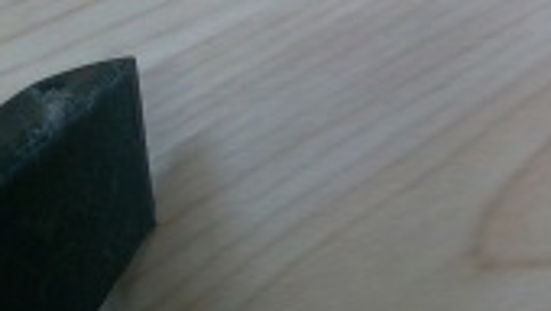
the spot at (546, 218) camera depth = 9.3 cm
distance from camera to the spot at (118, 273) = 8.6 cm
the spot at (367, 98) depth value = 10.3 cm
